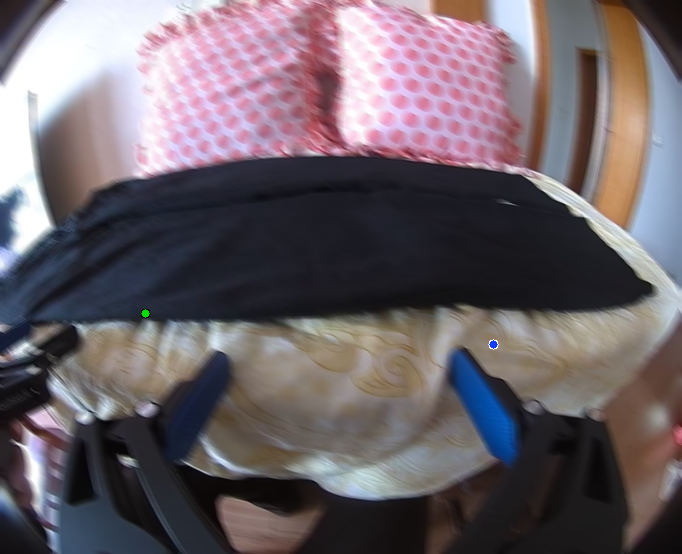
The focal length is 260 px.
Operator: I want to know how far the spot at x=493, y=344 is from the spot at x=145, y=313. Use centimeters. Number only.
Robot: 20.5
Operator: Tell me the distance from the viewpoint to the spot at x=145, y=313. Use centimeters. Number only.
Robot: 13.4
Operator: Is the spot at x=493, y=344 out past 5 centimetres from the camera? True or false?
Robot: true
